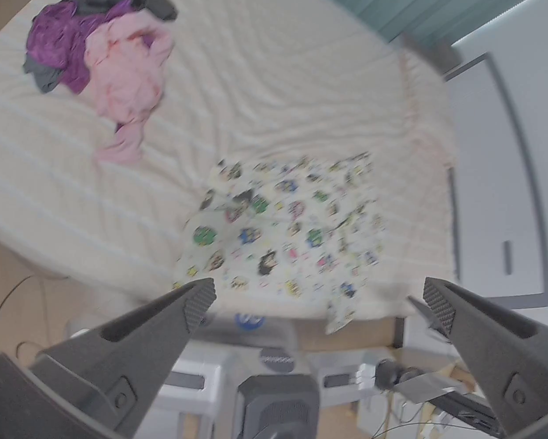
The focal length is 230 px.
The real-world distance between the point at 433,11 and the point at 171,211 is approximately one hundred eighty-nine centimetres.
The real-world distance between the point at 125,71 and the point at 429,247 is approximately one hundred nineteen centimetres.
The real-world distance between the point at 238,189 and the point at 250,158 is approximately nine centimetres.
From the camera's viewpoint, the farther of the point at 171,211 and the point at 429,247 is the point at 429,247.
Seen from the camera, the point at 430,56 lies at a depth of one hundred fifteen centimetres.
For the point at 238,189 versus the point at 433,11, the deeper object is the point at 433,11.
